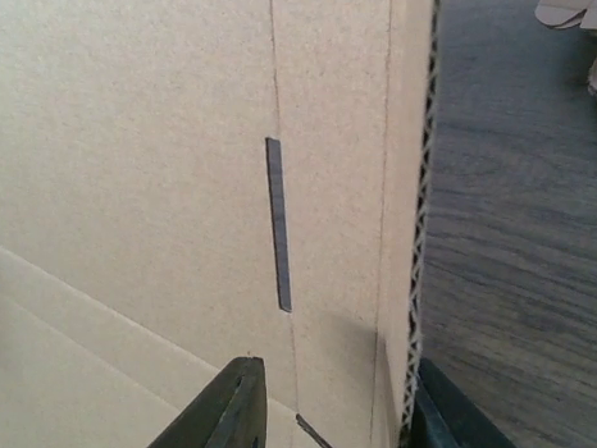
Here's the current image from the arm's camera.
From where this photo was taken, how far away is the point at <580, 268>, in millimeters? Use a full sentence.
The range from the camera to the point at <580, 268> is 236mm.

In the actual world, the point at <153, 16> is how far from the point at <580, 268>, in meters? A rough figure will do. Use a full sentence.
The real-world distance between the point at <153, 16> and the point at <580, 268> is approximately 0.22m.

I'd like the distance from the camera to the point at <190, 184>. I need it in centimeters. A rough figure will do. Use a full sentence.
In this image, the depth of the point at <190, 184> is roughly 13cm.

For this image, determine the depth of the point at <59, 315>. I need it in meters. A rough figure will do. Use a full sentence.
Seen from the camera, the point at <59, 315> lies at a depth of 0.22m.

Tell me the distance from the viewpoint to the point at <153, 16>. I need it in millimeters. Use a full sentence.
The point at <153, 16> sits 118mm from the camera.

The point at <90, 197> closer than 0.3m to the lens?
Yes

